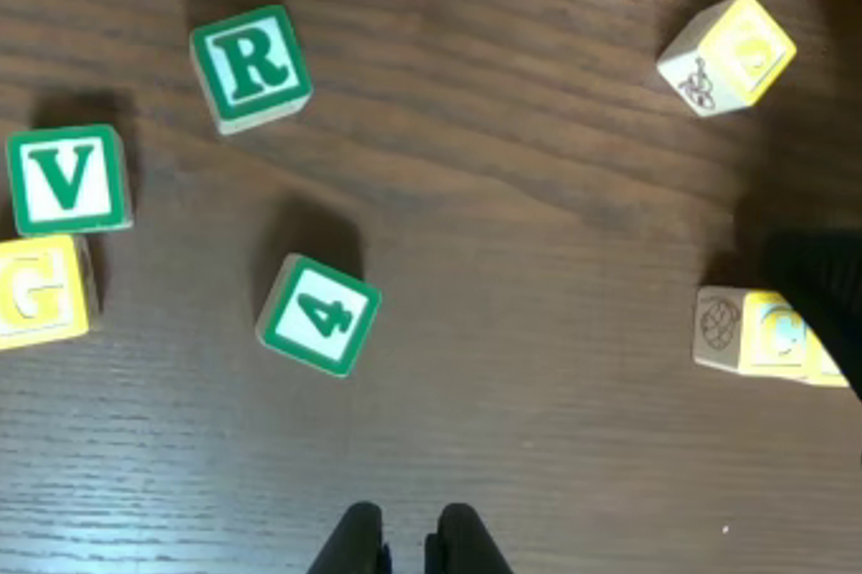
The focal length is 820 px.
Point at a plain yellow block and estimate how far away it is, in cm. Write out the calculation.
Location: (29, 274)
Edges: (23, 241), (40, 343)
Size in pixels = √((40 − 23)² + (343 − 241)²) = 103 px
Real size ≈ 3.0 cm
Depth = focal length × real size / size in pixels = 820 × 3.0 / 103 = 23.9 cm
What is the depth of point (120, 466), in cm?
27.4
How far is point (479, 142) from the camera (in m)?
0.30
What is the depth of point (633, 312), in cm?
31.6
